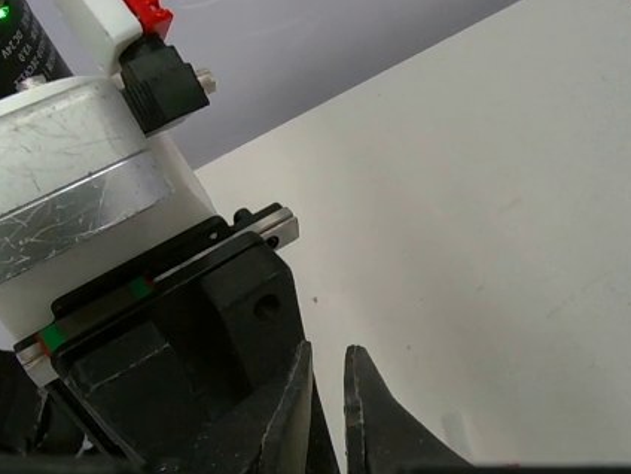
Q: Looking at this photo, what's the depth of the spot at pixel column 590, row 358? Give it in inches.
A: 16.7 in
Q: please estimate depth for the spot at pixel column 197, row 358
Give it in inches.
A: 6.2 in
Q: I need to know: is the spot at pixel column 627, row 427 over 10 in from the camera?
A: Yep
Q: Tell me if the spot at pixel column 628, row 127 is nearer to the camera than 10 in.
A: Nope
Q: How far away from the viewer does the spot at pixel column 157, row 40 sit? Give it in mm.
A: 114 mm
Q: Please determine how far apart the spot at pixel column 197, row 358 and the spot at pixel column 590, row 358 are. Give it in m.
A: 0.364 m
